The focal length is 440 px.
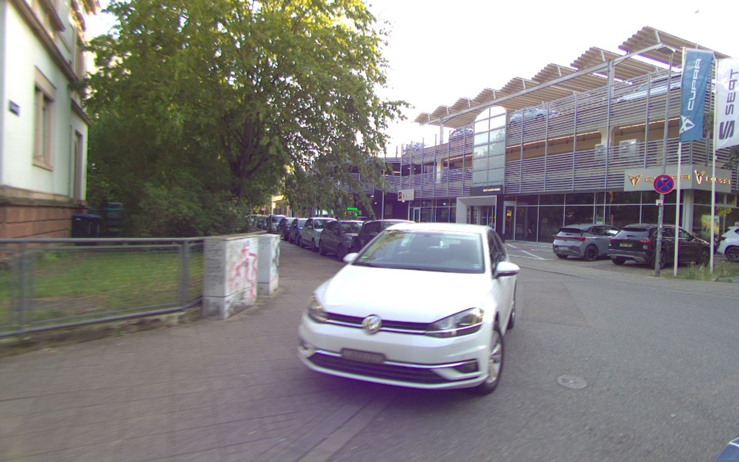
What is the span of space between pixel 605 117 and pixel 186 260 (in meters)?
24.8

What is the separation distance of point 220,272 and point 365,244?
7.66 ft

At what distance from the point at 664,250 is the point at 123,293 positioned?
55.1ft

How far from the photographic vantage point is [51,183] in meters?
11.5

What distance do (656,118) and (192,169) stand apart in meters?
24.3

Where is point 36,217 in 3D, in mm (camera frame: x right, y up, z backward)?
(-7112, 289, -9792)

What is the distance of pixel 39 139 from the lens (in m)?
11.1

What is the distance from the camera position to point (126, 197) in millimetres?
17050

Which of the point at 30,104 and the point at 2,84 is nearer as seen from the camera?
the point at 2,84

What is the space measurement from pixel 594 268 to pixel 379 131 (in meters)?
9.60

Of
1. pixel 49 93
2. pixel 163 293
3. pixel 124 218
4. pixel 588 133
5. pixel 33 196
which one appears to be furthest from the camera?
pixel 588 133

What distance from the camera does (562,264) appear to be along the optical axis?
16.7 meters

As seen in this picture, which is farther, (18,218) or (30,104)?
(30,104)

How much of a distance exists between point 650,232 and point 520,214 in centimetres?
1436

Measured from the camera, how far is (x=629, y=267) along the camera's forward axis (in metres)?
15.5

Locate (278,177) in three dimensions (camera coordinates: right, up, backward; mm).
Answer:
(-4418, 2534, -21935)

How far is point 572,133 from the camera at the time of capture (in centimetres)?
2963

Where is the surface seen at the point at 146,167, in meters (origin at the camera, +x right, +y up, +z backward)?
(-7.23, 1.98, -14.67)

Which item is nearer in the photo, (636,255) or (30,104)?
(30,104)

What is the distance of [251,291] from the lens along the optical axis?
699 cm

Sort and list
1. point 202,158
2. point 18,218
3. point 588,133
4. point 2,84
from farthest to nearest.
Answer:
point 588,133, point 202,158, point 18,218, point 2,84

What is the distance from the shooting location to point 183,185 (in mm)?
15249

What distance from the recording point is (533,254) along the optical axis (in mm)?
20608
